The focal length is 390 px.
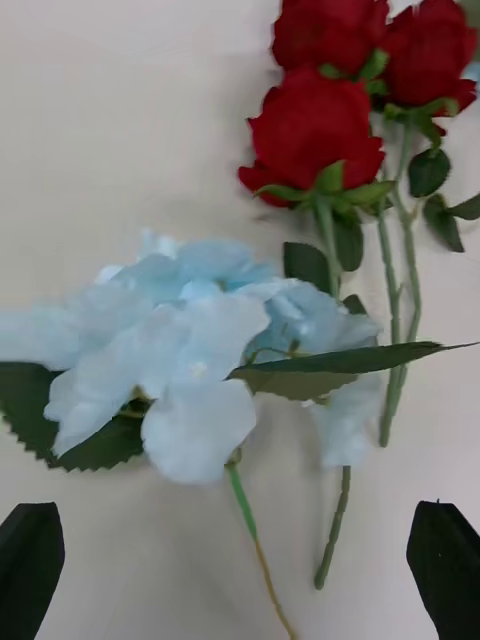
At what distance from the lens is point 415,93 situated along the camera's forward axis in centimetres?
27.5

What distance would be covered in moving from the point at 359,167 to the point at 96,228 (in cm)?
15.0

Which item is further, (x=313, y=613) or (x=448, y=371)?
(x=448, y=371)

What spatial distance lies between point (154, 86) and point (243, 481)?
0.247m

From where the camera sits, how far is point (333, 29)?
223mm

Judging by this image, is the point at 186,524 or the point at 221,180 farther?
the point at 221,180

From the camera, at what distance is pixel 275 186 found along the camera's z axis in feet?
0.756

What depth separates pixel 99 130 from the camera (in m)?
0.223

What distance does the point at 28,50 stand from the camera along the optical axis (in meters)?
0.212

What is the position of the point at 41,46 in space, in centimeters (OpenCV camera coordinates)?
(-10.9, -15.2, 21.5)

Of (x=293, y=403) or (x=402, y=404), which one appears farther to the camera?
(x=402, y=404)

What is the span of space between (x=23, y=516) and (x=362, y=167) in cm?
21.9

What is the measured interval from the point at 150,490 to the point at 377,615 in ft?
0.608

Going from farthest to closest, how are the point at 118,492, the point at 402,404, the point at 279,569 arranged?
the point at 402,404 → the point at 279,569 → the point at 118,492

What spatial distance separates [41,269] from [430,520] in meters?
0.199

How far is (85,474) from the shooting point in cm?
20.1

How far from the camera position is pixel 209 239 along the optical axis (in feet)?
0.797

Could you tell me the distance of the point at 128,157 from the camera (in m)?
0.228

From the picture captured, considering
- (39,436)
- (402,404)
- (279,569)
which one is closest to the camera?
(39,436)

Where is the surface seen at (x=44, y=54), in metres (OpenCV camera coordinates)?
(-0.107, -0.148, 0.215)

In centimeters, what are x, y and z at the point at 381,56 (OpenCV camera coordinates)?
(8.3, -15.2, 22.4)

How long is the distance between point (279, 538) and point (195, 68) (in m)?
0.303

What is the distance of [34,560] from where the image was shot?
86mm
